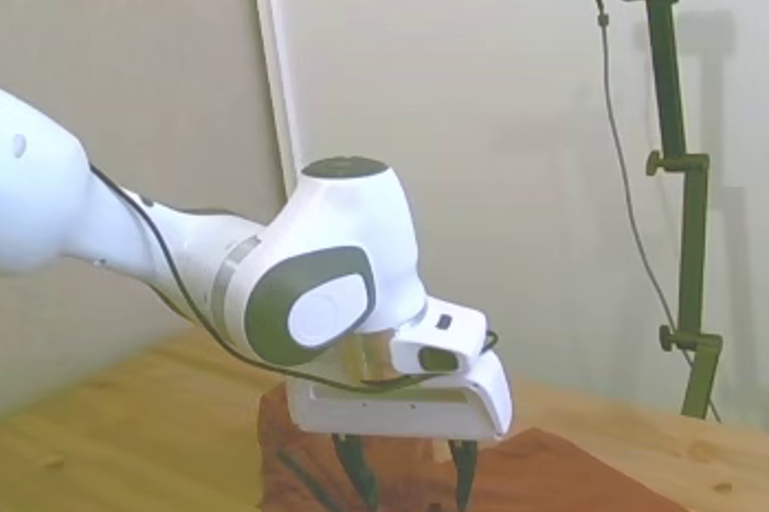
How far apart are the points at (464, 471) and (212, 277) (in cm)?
29.0
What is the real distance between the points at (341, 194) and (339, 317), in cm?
9.1
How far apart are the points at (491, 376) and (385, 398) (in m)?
0.098
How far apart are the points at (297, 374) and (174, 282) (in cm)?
14.9
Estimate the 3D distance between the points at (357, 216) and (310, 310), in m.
0.081
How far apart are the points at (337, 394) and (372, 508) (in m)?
0.132
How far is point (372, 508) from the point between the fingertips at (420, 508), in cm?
4.5
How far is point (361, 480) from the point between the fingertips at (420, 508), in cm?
6.2
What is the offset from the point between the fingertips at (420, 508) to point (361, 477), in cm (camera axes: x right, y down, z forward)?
-5.5, -3.0, -0.6
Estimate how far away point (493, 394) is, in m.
0.704
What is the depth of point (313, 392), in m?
0.777
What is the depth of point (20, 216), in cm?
48.4
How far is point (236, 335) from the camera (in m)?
0.638
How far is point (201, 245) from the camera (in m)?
0.685
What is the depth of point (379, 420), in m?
0.762
